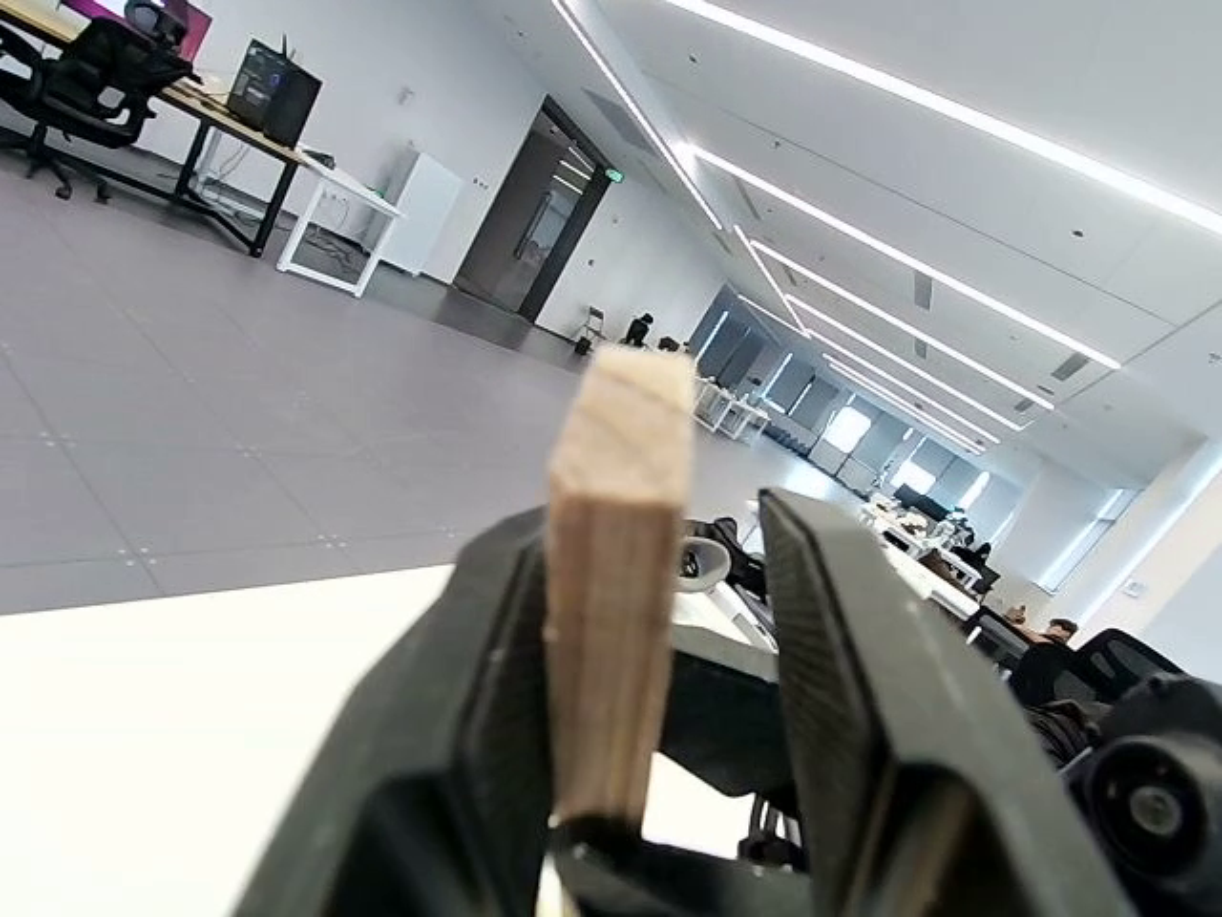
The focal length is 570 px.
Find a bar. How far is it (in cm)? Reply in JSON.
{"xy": [615, 575], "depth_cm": 7.2}
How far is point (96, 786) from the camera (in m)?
0.32
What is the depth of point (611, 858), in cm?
9.8
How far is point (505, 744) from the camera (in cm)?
6.2
